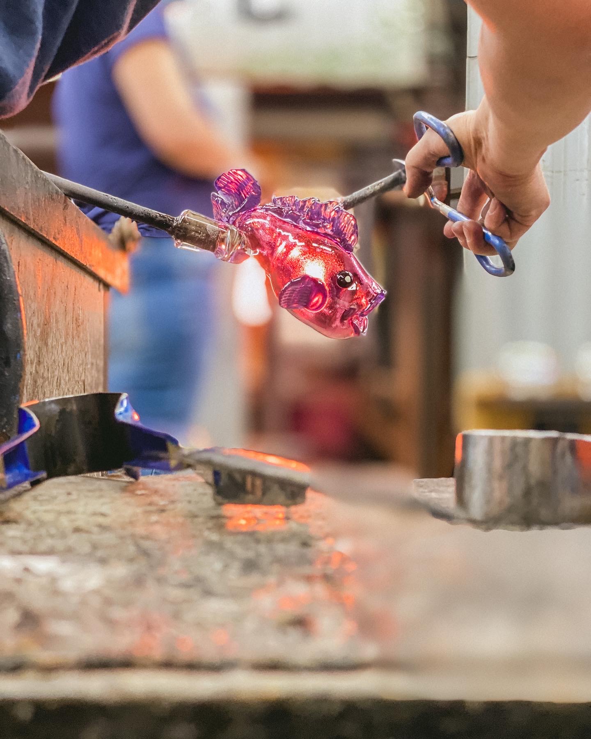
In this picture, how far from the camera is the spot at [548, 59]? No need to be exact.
~61 cm
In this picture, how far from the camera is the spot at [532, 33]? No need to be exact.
~60 cm
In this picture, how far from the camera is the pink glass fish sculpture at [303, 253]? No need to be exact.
~70 cm
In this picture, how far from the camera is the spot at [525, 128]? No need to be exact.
~67 cm
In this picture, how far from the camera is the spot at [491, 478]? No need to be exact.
~61 cm
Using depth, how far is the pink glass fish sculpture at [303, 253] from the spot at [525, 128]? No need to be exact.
~17 cm
